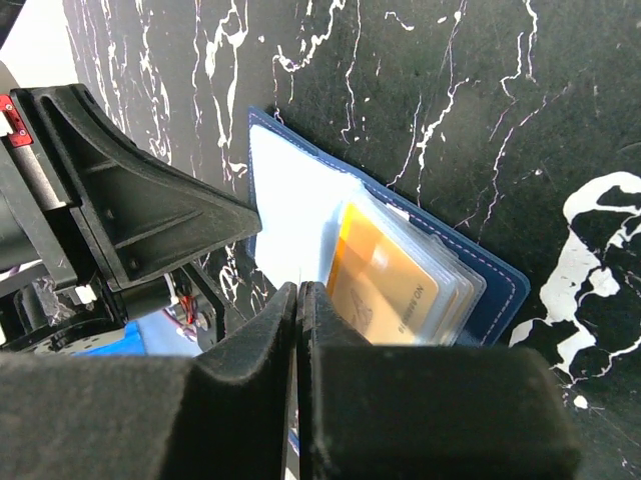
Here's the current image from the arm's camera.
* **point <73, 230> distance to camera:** 7.4 in
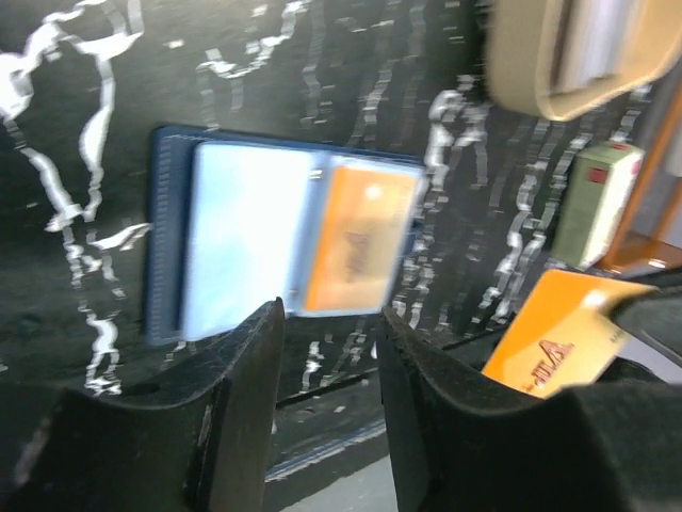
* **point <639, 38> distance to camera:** 11.9 in
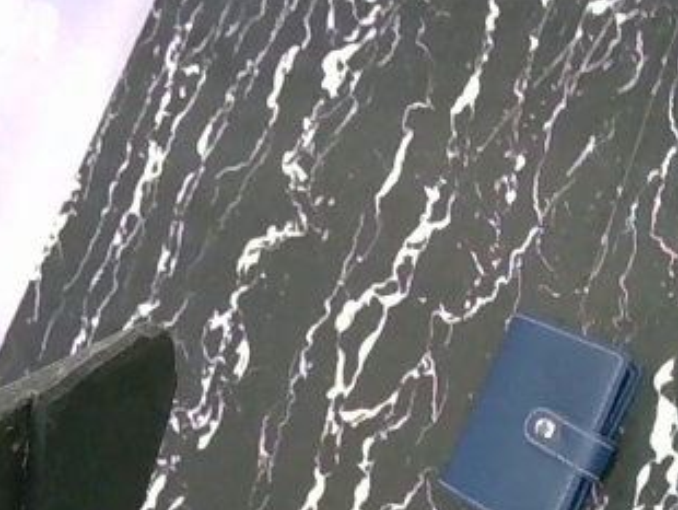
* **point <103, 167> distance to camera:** 30.7 in
